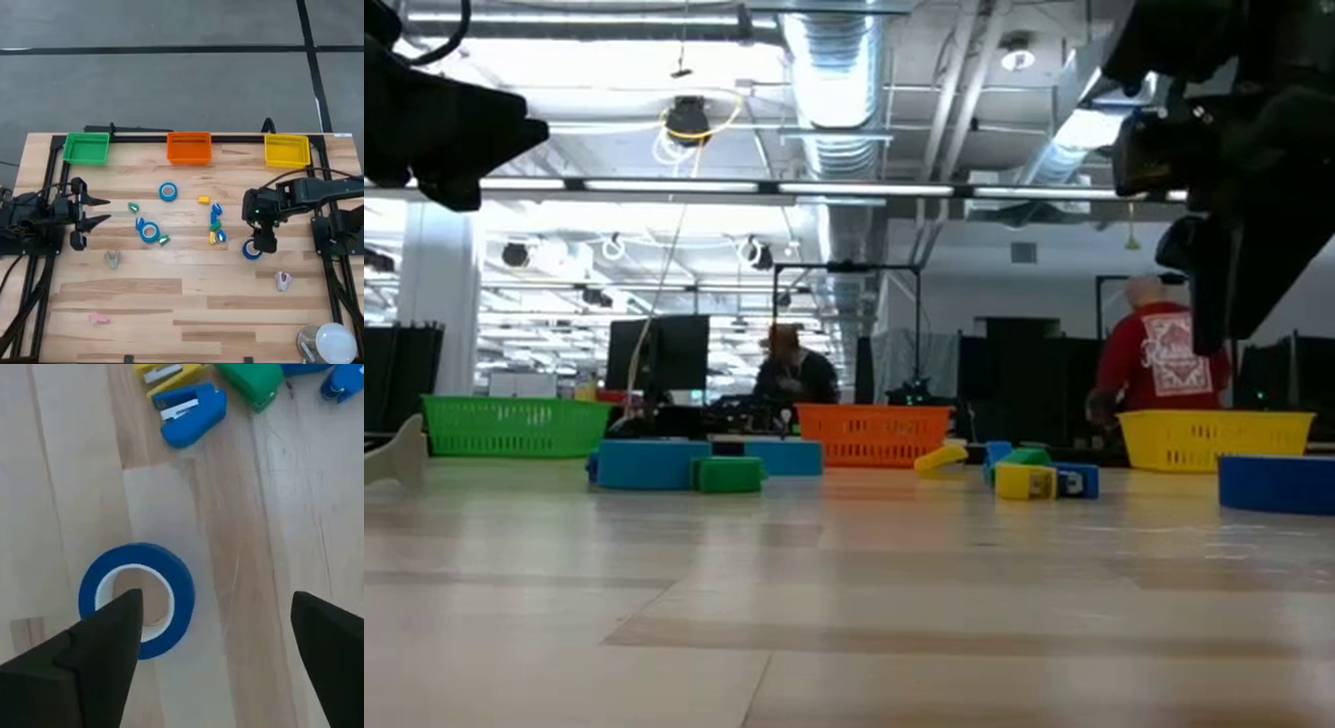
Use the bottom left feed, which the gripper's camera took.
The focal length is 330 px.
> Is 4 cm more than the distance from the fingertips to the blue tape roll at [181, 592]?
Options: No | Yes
No
